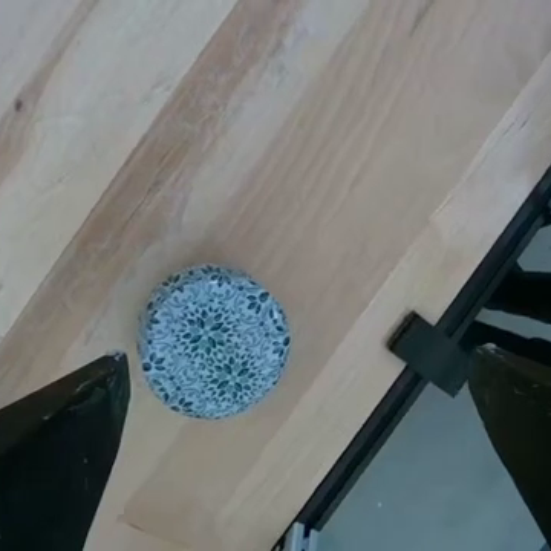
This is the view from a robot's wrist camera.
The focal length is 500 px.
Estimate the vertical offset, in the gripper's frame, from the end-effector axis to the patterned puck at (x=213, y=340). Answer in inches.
The up/down offset of the patterned puck at (x=213, y=340) from the tool axis, in the gripper's own frame, is 1.4 inches down.

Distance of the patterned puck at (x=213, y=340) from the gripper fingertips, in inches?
The fingertips are 3.6 inches from the patterned puck at (x=213, y=340).

